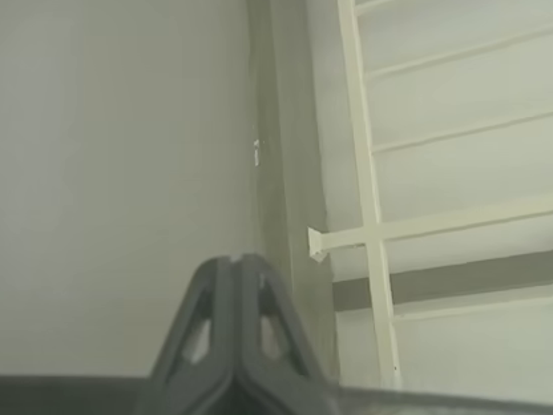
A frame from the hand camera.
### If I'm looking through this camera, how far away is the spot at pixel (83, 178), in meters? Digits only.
0.824

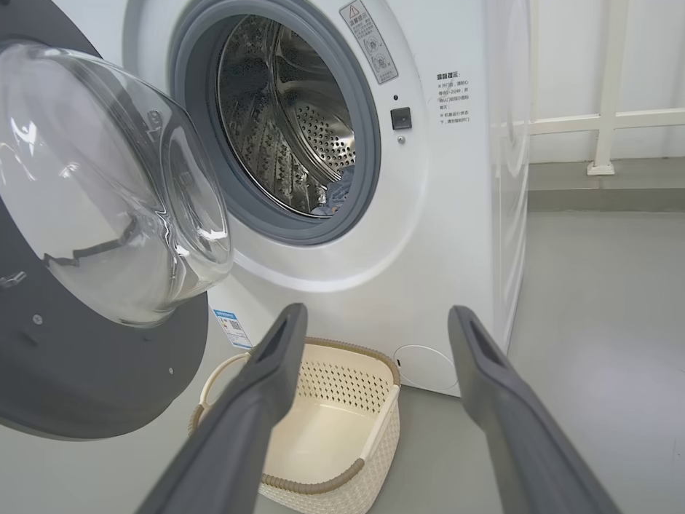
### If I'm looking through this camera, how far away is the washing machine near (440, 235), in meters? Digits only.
0.401

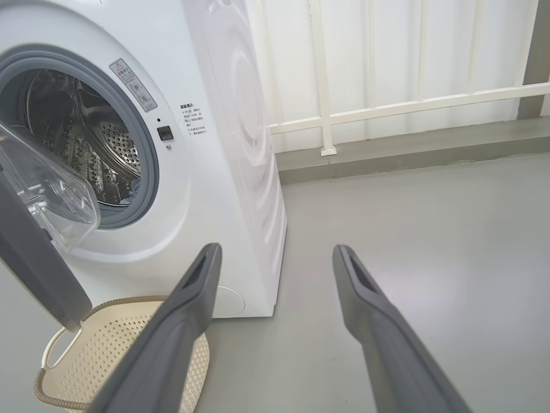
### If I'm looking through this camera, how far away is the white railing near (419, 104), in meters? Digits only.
1.083

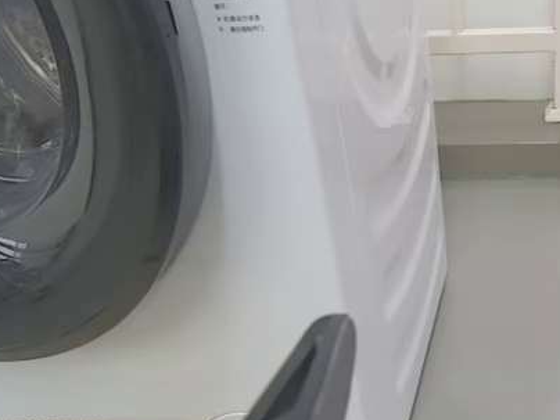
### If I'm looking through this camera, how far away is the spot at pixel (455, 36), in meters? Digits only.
1.085

